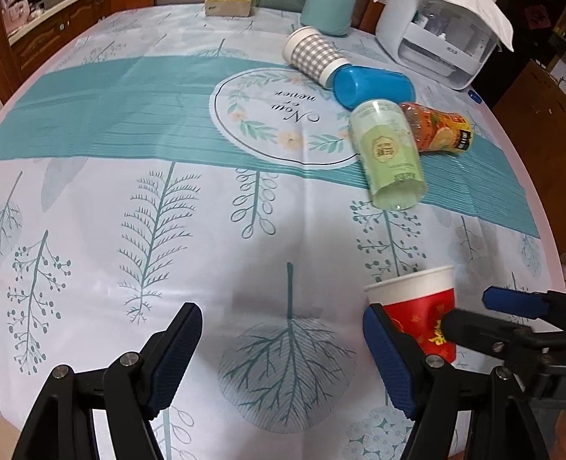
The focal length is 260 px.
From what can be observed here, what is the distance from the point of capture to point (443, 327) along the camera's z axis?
0.120m

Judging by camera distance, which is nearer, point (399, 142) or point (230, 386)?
point (230, 386)

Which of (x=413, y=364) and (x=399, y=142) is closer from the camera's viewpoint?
(x=413, y=364)

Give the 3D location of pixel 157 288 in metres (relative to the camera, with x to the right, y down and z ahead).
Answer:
(-0.091, 0.042, 0.172)

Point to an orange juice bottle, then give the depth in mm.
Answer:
(440, 126), 262 mm

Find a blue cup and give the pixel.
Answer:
(372,88)

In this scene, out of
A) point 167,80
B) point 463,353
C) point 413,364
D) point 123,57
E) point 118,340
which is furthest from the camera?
point 123,57

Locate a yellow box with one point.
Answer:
(230, 3)

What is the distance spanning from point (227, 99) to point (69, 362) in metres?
0.311

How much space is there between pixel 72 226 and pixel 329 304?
23.0 cm

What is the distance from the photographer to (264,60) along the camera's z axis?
0.343 meters

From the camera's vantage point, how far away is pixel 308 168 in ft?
0.824

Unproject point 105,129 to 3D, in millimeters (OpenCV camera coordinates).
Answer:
(-199, -116, 229)

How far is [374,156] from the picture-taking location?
22.4 cm

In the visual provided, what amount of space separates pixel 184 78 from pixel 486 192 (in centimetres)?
47.4

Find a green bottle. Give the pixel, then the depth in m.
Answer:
(391, 151), 0.213 m

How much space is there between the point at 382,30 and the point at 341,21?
0.115 meters

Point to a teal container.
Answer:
(330, 9)

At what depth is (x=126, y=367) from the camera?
0.214 ft

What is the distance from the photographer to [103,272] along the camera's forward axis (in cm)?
16.6

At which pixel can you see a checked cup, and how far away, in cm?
(313, 56), 29.5 cm

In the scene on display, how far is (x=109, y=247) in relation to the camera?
17.6 centimetres

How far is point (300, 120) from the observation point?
0.284 m
